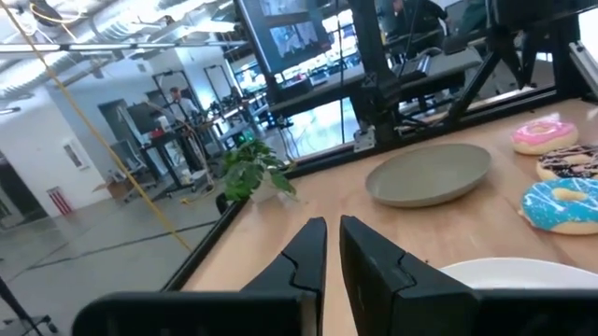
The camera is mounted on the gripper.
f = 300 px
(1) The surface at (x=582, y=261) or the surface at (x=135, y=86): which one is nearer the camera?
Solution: Of the two, the surface at (x=582, y=261) and the surface at (x=135, y=86), the one nearest the camera is the surface at (x=582, y=261).
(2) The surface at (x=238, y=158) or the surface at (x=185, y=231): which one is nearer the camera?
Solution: Of the two, the surface at (x=238, y=158) and the surface at (x=185, y=231), the one nearest the camera is the surface at (x=238, y=158).
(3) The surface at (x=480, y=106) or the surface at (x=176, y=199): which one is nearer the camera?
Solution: Of the two, the surface at (x=480, y=106) and the surface at (x=176, y=199), the one nearest the camera is the surface at (x=480, y=106).
